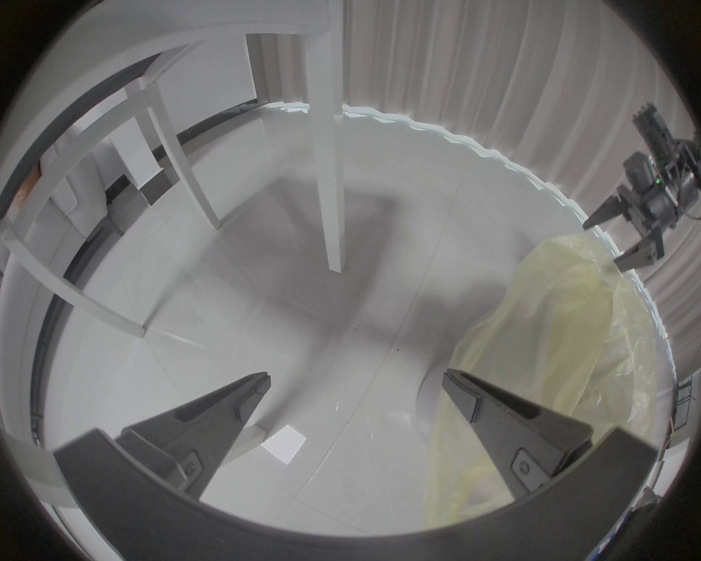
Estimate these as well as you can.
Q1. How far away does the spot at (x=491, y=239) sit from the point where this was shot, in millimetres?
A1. 449 mm

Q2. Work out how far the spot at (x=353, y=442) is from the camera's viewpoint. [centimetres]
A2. 23.4 cm

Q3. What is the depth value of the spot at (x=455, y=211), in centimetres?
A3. 49.6 cm

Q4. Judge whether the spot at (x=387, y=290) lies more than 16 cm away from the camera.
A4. Yes

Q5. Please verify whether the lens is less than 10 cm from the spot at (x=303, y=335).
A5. No

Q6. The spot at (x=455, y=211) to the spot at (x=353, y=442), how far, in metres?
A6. 0.605 m

